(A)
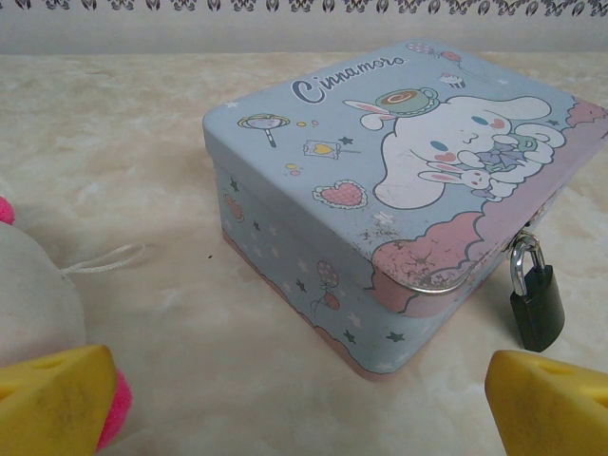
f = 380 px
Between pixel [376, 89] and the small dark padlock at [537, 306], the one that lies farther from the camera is pixel [376, 89].
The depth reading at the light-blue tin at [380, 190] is 13.9 cm.
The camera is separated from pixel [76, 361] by 8.1 cm.
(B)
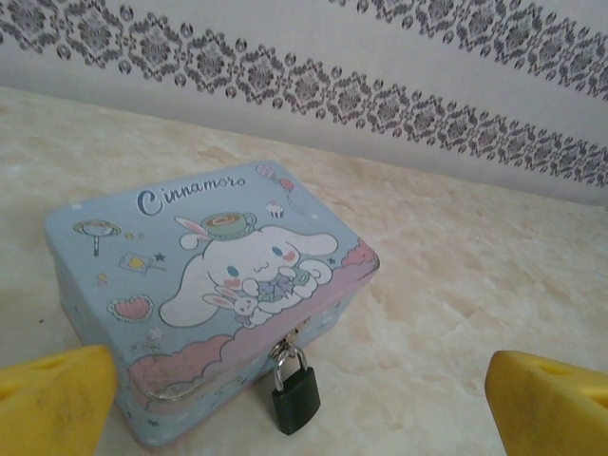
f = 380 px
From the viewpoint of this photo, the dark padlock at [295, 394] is 22.4 cm away.
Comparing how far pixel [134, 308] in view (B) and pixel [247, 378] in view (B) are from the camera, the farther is pixel [247, 378] in view (B).
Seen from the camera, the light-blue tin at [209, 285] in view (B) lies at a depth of 20.2 cm.
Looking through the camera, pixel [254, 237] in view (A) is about 18.0 cm away.
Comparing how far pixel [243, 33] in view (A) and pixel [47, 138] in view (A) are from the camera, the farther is pixel [243, 33] in view (A).
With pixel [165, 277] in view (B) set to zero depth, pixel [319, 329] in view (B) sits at 7.6 cm.
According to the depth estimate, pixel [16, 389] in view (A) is 7.0 cm from the camera.
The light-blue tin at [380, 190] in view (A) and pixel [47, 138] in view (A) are 26.3 cm apart.
